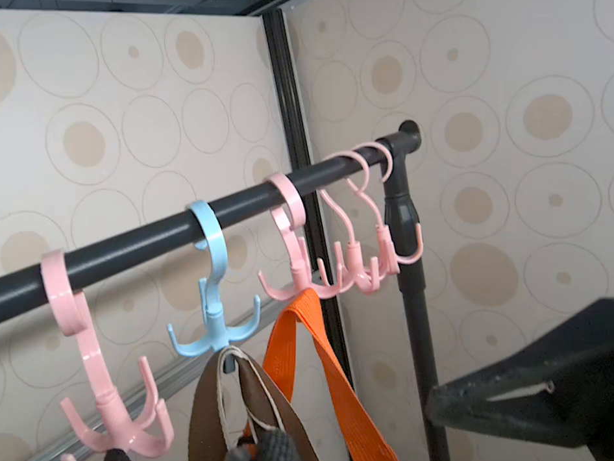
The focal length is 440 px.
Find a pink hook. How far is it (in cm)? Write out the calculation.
Location: (126, 436)
Opposite edges: (48, 253), (134, 451)
Size in pixels = √((134 − 48)² + (451 − 253)²) = 216 px
Real size ≈ 10.7 cm
Distance = focal length × real size / size in pixels = 440 × 10.7 / 216 = 21.8 cm
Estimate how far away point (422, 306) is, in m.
0.441
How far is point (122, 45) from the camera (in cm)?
63.5
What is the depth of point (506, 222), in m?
0.682
